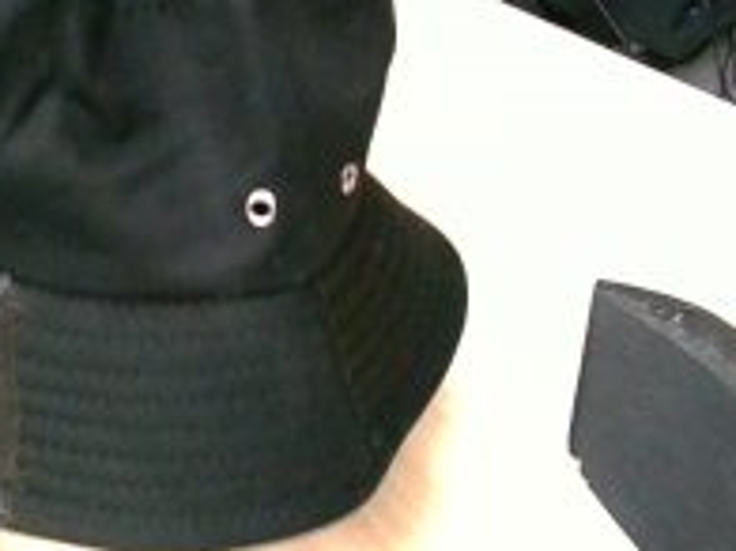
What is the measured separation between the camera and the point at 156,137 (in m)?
0.208

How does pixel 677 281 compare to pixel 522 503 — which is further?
pixel 677 281

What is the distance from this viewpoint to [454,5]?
57.6cm

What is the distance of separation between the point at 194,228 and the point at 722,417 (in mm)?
151

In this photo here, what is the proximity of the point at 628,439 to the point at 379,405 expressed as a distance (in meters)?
0.154

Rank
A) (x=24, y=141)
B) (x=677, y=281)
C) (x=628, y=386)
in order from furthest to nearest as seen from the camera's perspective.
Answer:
(x=677, y=281), (x=24, y=141), (x=628, y=386)

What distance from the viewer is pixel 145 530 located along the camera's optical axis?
0.682 ft

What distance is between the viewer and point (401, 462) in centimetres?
35.6

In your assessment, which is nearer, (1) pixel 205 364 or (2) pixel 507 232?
(1) pixel 205 364

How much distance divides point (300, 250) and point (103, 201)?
0.054 metres

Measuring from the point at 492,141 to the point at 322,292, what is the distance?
279 mm

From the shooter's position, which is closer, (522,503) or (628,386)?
(628,386)

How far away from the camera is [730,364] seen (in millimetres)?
84

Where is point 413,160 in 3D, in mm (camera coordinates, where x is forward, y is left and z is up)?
(477, -23, 65)

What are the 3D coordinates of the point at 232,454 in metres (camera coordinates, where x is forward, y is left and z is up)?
(0.213, 0.036, -0.047)

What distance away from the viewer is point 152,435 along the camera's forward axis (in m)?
0.211

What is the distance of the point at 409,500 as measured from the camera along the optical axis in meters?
0.346

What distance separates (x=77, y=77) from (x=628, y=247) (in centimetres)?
30.7

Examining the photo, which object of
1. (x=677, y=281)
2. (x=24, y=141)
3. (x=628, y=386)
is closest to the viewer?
(x=628, y=386)

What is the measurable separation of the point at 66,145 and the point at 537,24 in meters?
0.421

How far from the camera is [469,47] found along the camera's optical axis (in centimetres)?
54.4

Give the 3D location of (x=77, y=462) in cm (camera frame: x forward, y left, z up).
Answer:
(21.1, 7.8, -5.0)

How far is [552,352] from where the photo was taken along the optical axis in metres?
0.390
